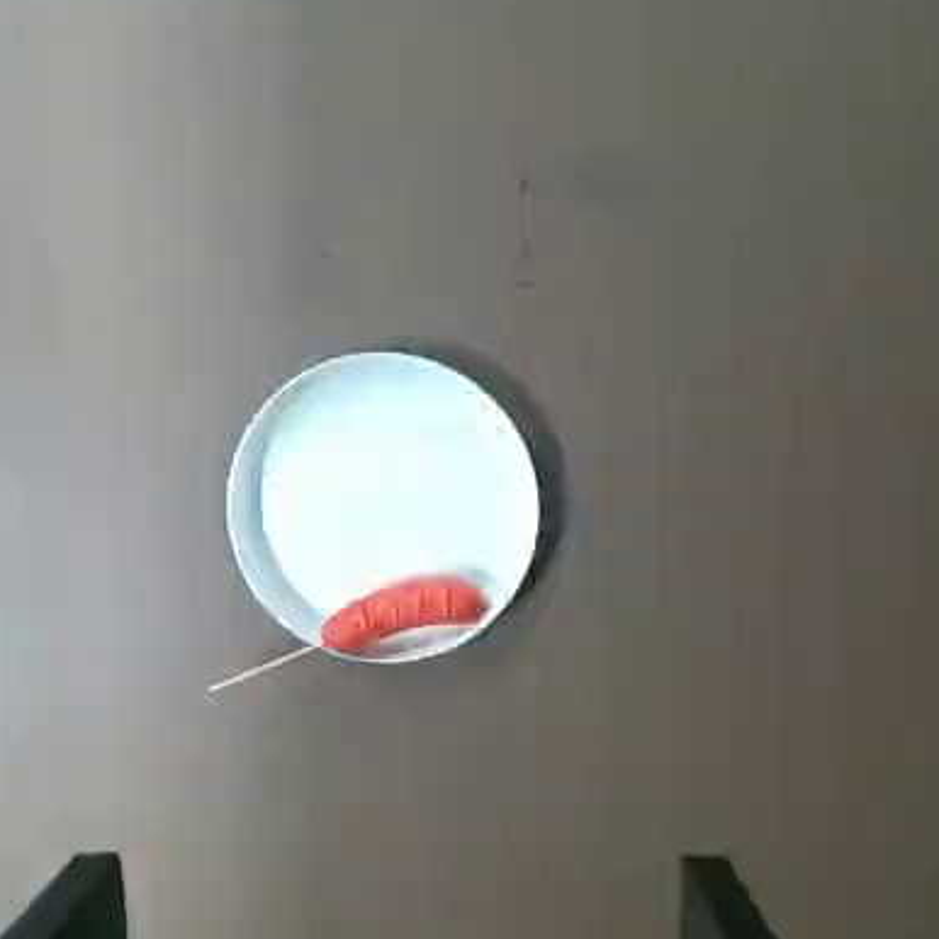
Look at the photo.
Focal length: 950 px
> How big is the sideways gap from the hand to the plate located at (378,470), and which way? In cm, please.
4.3 left
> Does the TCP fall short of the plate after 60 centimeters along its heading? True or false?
false
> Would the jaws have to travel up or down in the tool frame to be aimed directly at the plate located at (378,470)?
up
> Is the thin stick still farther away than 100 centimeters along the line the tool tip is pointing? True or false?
false
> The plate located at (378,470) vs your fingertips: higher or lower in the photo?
higher
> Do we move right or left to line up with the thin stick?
left
